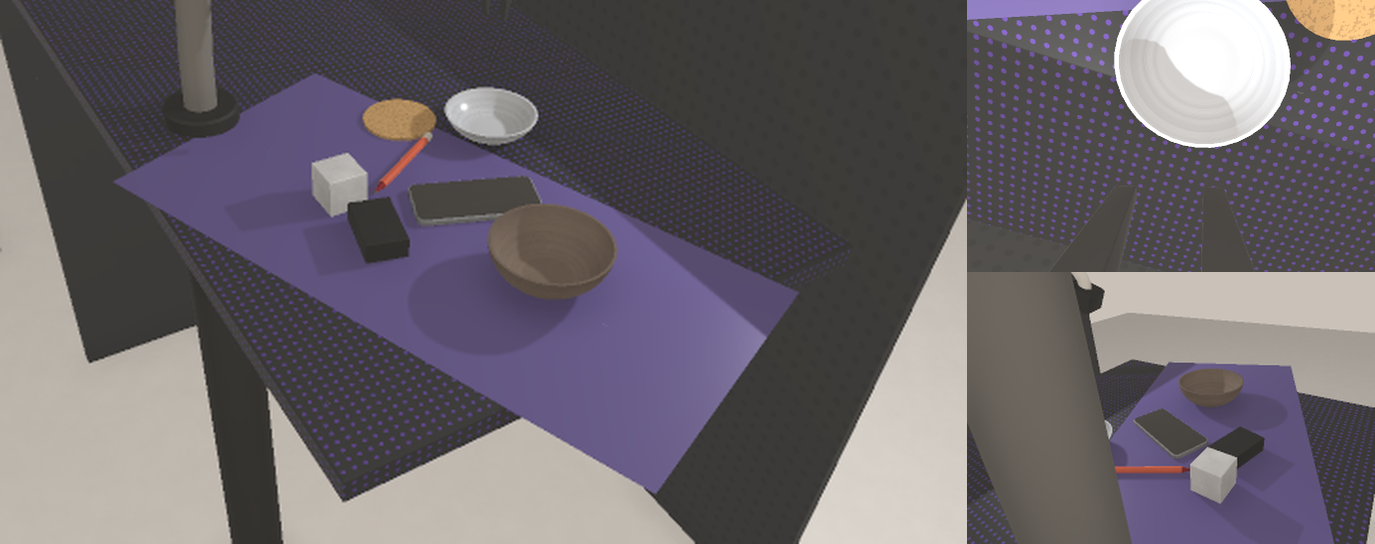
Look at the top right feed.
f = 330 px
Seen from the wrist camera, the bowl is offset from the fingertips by 0.7 centimeters to the right.
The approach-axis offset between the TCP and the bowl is 15.3 centimeters.
